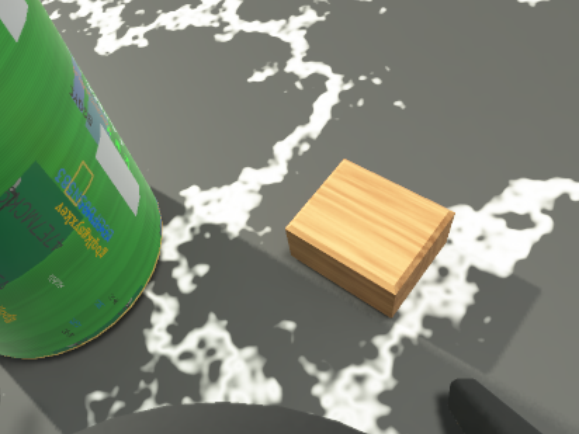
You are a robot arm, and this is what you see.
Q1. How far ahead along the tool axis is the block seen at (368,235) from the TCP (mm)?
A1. 23

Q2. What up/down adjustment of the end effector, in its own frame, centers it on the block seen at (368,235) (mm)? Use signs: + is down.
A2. -31

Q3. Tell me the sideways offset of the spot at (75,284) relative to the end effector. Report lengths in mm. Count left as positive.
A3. 37

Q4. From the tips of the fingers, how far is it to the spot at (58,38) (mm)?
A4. 87

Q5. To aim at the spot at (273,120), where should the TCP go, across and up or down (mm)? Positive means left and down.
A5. [-17, -58]

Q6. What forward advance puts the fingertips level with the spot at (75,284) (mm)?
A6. 17

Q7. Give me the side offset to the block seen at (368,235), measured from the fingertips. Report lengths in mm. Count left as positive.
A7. -37

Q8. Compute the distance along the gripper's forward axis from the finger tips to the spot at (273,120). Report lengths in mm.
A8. 83

